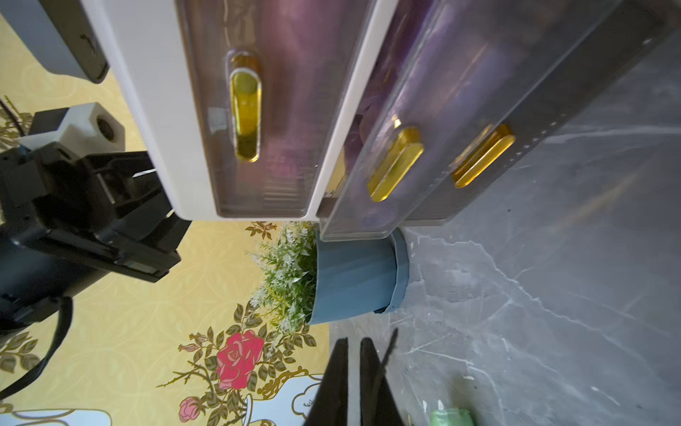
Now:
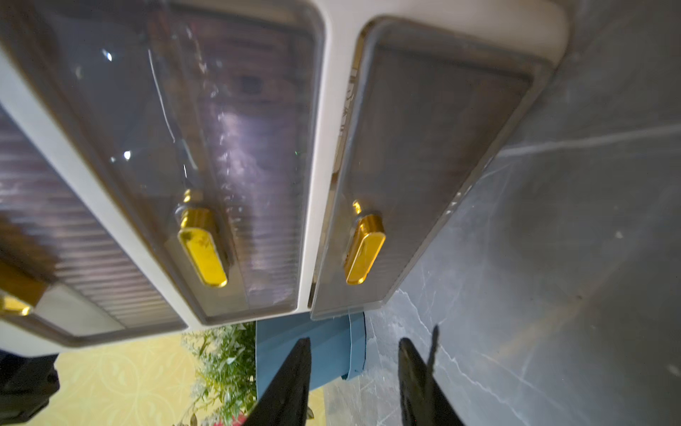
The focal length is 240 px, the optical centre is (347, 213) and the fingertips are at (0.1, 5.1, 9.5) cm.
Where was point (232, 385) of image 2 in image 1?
[293, 301]
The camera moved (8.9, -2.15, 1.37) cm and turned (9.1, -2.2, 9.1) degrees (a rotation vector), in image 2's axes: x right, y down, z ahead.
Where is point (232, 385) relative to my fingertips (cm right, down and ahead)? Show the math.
In image 1: (293, 301)
Lens distortion: small
With the camera's turn undone = (293, 301) rotated by (-9.1, 2.2, -9.1) degrees = (317, 354)
Parallax in x = 317 - 232 = 85 px
Pixels from centre = 317 - 347 = -30 px
Depth = (focal length × move right - pixels from centre × move ahead) / parallax = (240 × 8.9 - (-30) × 1.37) / 85 = (2136 - (-41.1)) / 85 = 2177.1 / 85 = 25.6 cm
Right of the camera ≈ -12.4 cm
Down from the camera ≈ 17.1 cm
Offset = (right, down, depth) - fingertips = (-12.4, 17.1, 25.6) - (0.1, 5.1, 9.5) = (-12.5, 12.0, 16.1) cm
Between the fingers? no
